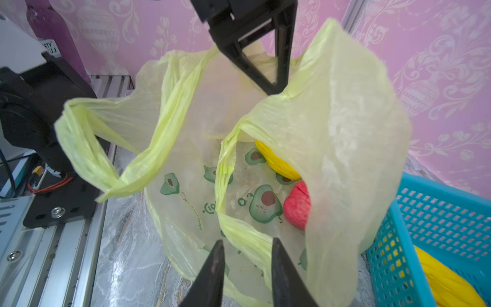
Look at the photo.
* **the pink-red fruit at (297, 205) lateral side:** Right
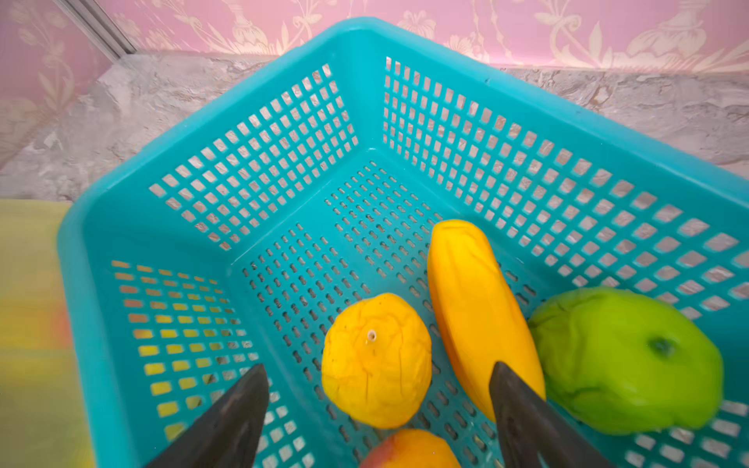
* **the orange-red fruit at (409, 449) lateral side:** Right
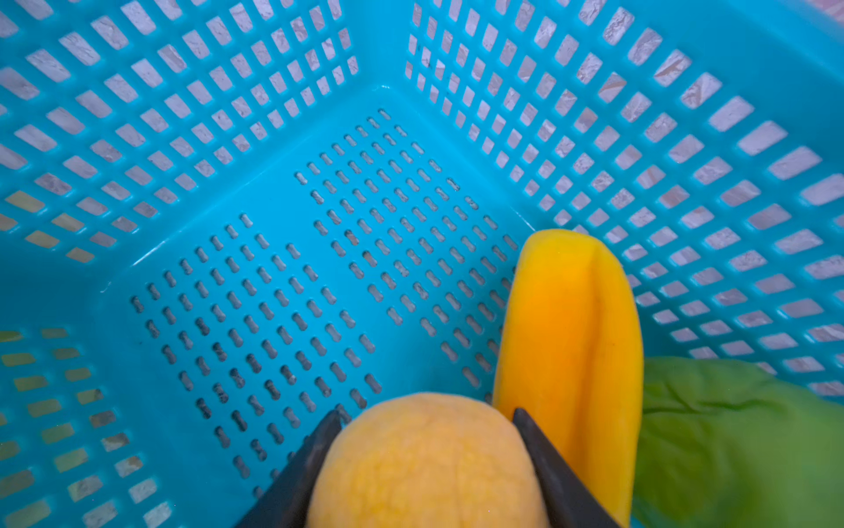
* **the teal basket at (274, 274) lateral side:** Left
